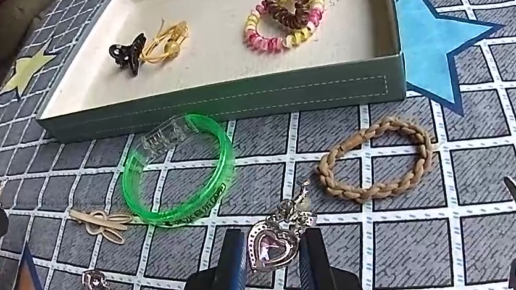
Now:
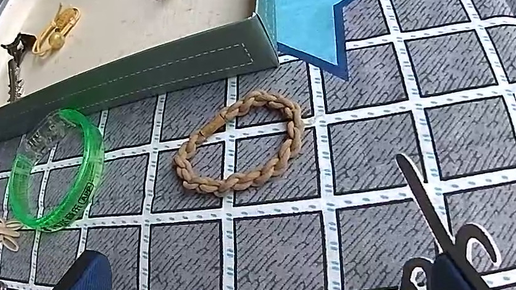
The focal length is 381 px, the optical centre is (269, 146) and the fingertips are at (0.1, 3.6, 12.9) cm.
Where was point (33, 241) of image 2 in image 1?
[144, 235]
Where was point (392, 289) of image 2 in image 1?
[503, 281]
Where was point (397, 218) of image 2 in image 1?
[506, 225]
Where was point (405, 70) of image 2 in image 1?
[507, 112]
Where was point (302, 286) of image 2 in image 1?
[433, 278]
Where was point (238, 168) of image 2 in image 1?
[376, 180]
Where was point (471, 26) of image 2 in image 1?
out of view
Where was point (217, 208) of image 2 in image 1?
[358, 213]
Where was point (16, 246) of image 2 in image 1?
[121, 239]
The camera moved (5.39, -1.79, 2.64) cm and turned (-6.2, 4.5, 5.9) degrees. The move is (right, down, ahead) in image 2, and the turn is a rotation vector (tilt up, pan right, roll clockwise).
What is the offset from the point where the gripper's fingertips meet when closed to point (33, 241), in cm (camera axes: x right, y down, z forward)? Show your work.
In image 1: (144, 235)
Lens distortion: too large to triangulate
Depth ≈ 19.3 cm
Right of the camera ≈ -14.3 cm
Down from the camera ≈ 5.8 cm
Offset = (right, down, depth) - fingertips = (-14.3, 5.8, 19.3) - (0.1, 3.6, 12.9) = (-14.4, 2.2, 6.4) cm
Between the fingers? no
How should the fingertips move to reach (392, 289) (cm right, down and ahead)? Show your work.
In image 1: (503, 281)
Lens distortion: too large to triangulate
Depth ≈ 12.7 cm
Right of the camera ≈ 4.5 cm
Down from the camera ≈ 5.2 cm
Offset = (right, down, depth) - fingertips = (4.5, 5.2, 12.7) - (0.1, 3.6, 12.9) = (4.4, 1.6, -0.2) cm
Between the fingers? maybe
